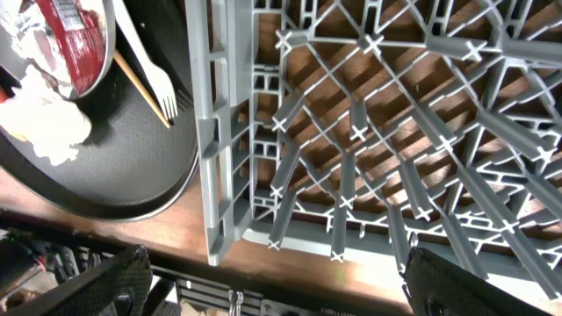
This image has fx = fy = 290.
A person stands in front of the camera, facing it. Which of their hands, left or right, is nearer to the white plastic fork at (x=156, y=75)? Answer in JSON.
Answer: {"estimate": "right"}
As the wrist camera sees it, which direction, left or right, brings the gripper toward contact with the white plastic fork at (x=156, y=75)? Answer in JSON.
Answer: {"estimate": "left"}
